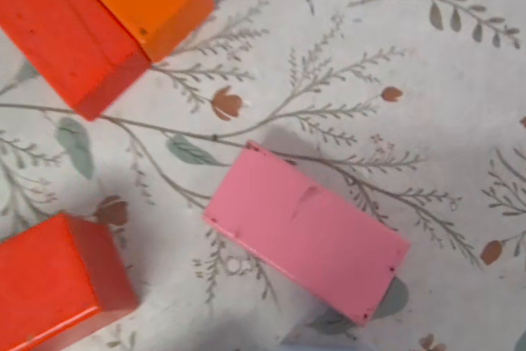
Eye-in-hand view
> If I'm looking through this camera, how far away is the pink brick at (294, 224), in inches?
Roughly 5.7 in
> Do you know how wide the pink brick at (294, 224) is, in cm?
Roughly 2.8 cm
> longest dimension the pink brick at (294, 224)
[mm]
Roughly 60 mm
